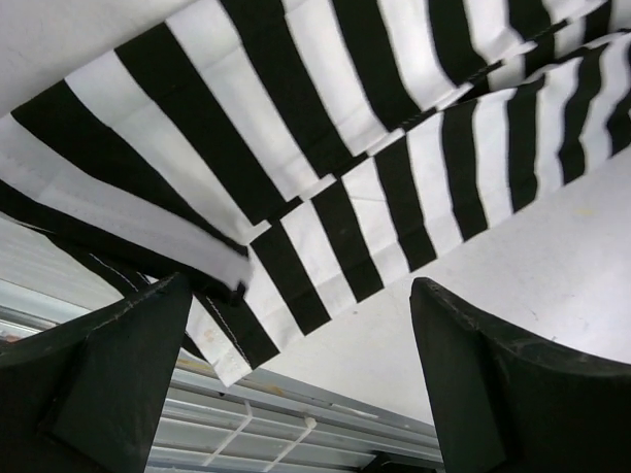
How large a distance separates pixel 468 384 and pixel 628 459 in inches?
1.64

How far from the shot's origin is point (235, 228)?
0.204 metres

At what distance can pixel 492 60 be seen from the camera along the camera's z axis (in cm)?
20.2

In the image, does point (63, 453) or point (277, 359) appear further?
point (277, 359)

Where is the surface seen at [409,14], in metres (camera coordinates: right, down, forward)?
(0.041, -0.096, 0.175)

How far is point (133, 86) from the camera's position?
15.2 cm

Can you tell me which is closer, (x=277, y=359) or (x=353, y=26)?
(x=353, y=26)

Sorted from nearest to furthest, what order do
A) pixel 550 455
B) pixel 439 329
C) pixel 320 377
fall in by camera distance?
pixel 550 455 < pixel 439 329 < pixel 320 377

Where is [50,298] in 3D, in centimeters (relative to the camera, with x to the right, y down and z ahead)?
(-12.5, 2.9, 18.8)

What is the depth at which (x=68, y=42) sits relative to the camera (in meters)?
0.137

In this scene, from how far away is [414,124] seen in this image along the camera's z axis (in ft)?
0.679

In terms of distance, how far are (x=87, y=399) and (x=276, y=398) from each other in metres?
0.243

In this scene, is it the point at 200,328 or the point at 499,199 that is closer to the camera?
the point at 200,328

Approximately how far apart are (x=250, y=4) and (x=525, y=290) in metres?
0.313

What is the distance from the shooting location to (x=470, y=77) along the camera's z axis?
0.203 m

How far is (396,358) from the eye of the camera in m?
0.331

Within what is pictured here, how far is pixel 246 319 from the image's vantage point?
0.790 ft

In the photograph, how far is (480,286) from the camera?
0.318 metres

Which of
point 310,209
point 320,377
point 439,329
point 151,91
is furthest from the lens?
point 320,377

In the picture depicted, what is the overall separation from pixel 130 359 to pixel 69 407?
2.6 cm

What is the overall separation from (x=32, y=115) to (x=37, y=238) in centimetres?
5.4

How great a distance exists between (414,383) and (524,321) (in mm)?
118

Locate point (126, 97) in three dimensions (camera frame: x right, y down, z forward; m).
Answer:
(-0.072, -0.053, 0.153)
